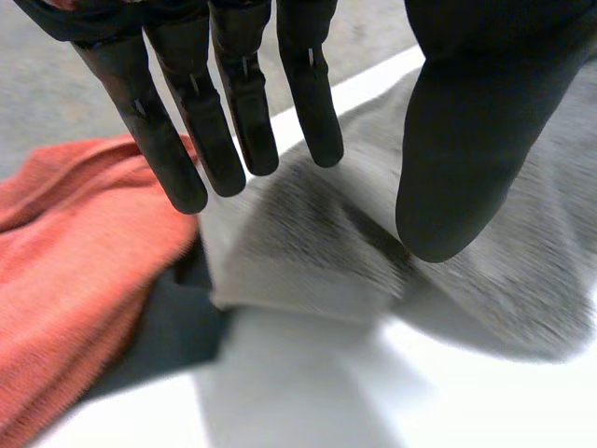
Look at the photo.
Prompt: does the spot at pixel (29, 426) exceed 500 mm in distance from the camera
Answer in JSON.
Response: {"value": false}

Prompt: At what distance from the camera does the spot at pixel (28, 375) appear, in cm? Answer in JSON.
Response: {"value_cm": 19.0}

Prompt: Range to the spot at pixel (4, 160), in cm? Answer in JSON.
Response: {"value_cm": 54.2}

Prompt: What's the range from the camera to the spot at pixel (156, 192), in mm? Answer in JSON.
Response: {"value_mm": 299}

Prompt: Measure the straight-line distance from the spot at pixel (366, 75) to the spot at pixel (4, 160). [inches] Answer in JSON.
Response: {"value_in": 24.6}

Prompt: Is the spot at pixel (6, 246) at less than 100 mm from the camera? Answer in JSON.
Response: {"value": false}

